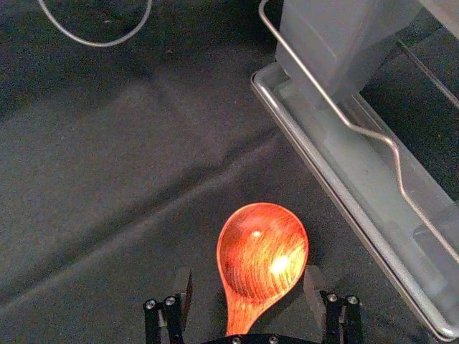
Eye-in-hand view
need width of the glossy spoon near <262, 246> Answer: about 5.8 cm
Guess how far the glossy spoon near <262, 246> is from the lens. Answer: about 19.8 cm
